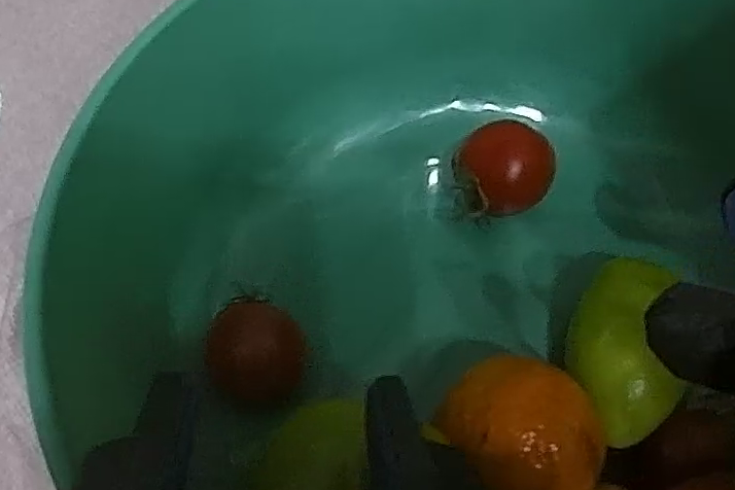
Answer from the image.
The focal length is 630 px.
Query: If the red tomato at x=503, y=168 slid into the dark tomato at x=254, y=353, which way would the dark tomato at x=254, y=353 get knocked from the camera's view, left or right?
A: right B: left
Result: B
Query: If a push sent the red tomato at x=503, y=168 sliding away from the dark tomato at x=254, y=353, which direction would it head from the camera's viewpoint, right or left?
A: right B: left
Result: A
Query: Would panning the wrist camera slightly right bring the green bowl at x=182, y=47 nearer the image centre?
A: no B: yes
Result: A
